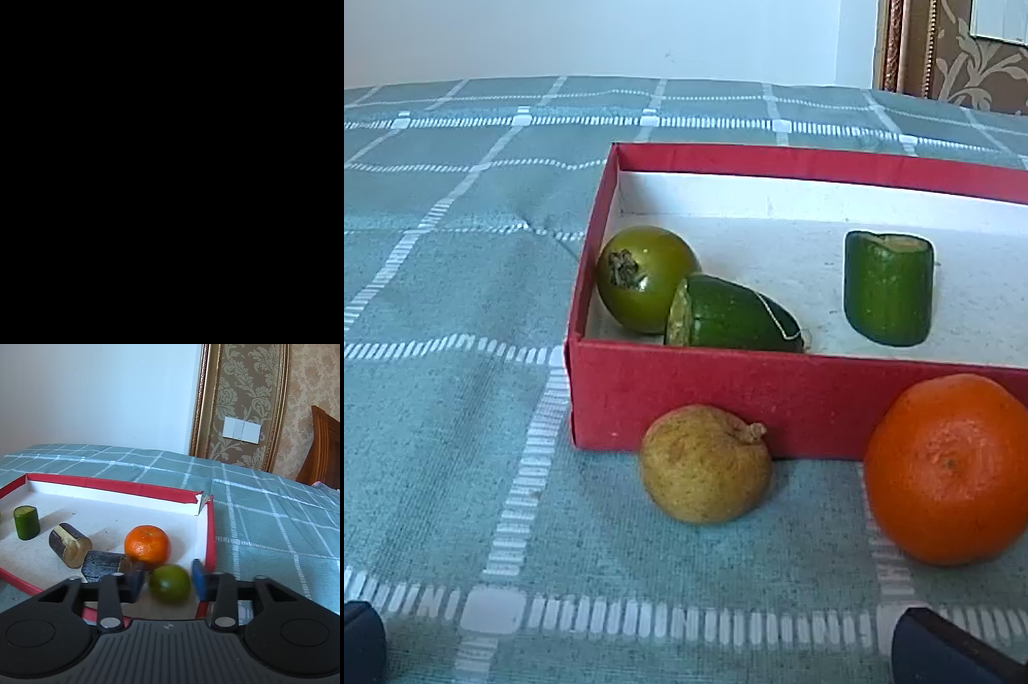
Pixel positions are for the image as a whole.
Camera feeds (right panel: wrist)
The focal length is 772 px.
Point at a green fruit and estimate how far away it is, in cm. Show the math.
Pixel: (645, 276)
Endpoints: (616, 320), (665, 230)
Span in pixels = √((665 - 616)² + (320 - 230)²) = 102 px
True span ≈ 3.3 cm
Distance = focal length × true span / span in pixels = 772 × 3.3 / 102 = 25.0 cm
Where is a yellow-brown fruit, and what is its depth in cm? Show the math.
Pixel: (706, 462)
Endpoints: (639, 465), (773, 465)
Span in pixels = 773 - 639 = 134 px
True span ≈ 3.1 cm
Distance = focal length × true span / span in pixels = 772 × 3.1 / 134 = 17.9 cm
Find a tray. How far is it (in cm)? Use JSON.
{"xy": [764, 405], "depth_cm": 18.9}
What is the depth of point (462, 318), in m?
0.267
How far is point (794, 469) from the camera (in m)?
0.201
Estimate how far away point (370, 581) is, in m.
0.166
